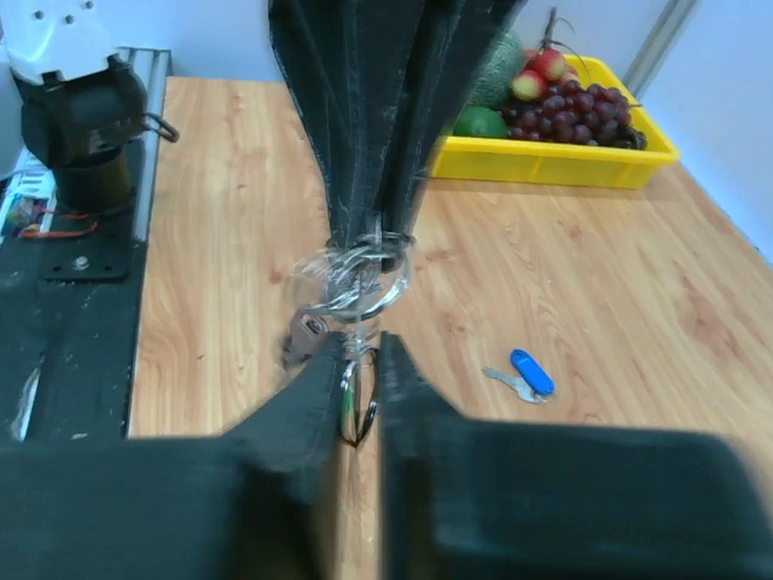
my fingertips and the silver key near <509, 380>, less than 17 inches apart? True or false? true
